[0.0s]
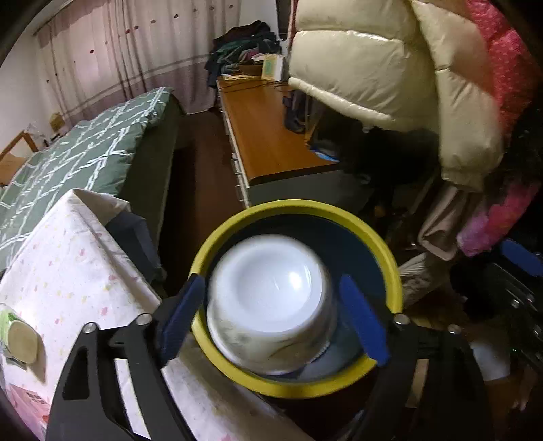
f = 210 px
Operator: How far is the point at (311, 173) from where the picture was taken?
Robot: 0.538 m.
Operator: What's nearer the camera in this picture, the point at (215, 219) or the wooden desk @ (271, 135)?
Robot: The wooden desk @ (271, 135).
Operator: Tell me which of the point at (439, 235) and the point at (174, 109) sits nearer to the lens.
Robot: The point at (439, 235).
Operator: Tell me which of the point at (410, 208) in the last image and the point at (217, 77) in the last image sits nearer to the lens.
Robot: The point at (410, 208) in the last image.
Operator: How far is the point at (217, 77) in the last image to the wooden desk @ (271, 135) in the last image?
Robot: 1.423 m.
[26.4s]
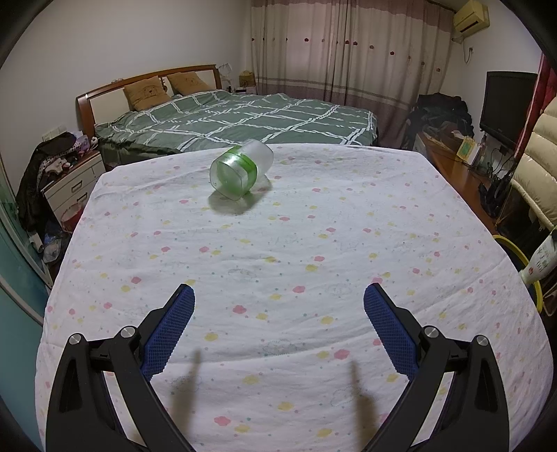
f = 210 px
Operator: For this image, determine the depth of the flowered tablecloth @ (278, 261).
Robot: 0.183 m.
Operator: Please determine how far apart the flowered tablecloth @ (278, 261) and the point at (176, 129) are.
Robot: 1.255 m.
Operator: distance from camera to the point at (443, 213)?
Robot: 0.251 m.
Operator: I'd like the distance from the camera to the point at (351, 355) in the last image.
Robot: 0.120 m.
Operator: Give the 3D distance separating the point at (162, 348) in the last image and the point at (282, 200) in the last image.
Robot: 0.205 m.
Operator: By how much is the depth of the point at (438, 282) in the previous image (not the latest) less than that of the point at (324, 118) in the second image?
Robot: 1.001 m.
